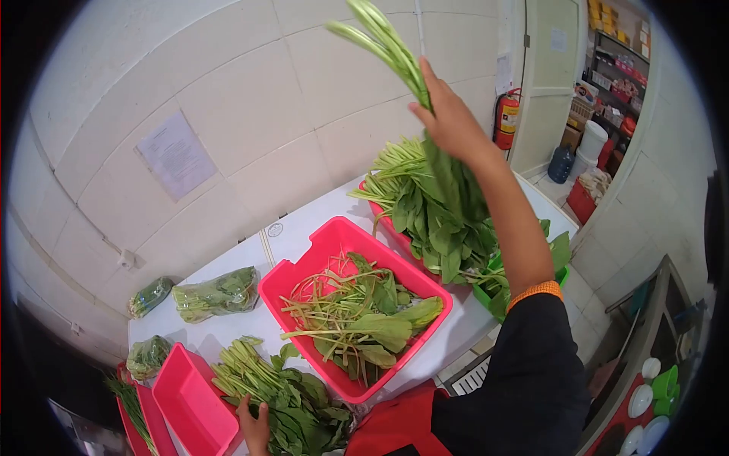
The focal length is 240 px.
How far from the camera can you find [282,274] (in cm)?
67.0

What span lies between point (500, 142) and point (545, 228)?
1103 mm

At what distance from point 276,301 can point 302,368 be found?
22.4 centimetres

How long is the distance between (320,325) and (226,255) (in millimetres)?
645

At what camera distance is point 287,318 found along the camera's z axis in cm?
62.0

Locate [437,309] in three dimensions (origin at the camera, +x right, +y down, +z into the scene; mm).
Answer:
(180, 203, 557)

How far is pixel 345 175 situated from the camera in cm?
105.4

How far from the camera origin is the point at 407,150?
687 mm

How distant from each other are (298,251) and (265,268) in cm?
14.8

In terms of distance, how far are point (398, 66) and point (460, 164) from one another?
0.571 feet

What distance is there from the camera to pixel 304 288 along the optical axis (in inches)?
29.43

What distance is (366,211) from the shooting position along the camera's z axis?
0.924m

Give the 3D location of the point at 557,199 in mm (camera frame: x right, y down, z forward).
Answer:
(2111, -345, 1945)

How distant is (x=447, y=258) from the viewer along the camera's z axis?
0.509 m

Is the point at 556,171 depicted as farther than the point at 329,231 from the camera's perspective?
Yes

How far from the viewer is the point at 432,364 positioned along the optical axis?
56.6 centimetres

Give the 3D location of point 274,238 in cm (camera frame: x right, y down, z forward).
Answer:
(-38.8, 3.5, 92.9)

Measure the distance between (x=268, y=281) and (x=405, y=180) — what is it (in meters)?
0.502

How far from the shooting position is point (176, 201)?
2.280 ft

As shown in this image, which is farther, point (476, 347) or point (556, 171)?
point (556, 171)
